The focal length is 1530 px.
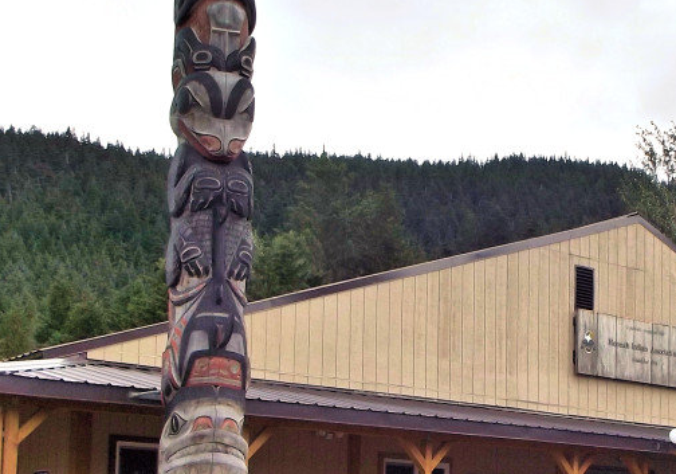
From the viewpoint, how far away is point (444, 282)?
1888 centimetres

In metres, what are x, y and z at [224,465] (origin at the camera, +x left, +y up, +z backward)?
(0.89, -1.81, -12.28)

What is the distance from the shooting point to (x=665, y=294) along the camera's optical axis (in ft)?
70.6

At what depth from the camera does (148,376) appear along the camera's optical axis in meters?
15.6

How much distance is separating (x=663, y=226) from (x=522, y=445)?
29092 mm

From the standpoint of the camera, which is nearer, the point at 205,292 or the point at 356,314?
the point at 205,292

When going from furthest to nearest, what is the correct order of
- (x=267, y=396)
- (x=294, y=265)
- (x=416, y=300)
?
(x=294, y=265), (x=416, y=300), (x=267, y=396)

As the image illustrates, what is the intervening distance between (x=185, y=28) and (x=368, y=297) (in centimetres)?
582

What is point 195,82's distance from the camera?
1282 centimetres

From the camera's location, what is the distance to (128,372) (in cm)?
1566

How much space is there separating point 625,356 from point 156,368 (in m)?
7.31

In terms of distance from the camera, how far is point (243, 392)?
12.6 metres

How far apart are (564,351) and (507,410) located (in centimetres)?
154

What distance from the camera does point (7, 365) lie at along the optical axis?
573 inches

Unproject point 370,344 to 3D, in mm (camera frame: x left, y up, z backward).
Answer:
(-385, -1258, -17988)

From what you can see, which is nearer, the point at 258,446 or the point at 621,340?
the point at 258,446

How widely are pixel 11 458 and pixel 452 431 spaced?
4.69 m

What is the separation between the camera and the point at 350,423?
15.0 metres

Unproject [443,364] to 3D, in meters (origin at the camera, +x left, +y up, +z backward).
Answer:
(-1.28, -1.56, -18.68)

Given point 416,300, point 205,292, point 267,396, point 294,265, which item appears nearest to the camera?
point 205,292

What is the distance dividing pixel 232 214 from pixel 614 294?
9.33 metres

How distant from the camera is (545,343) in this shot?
1989cm
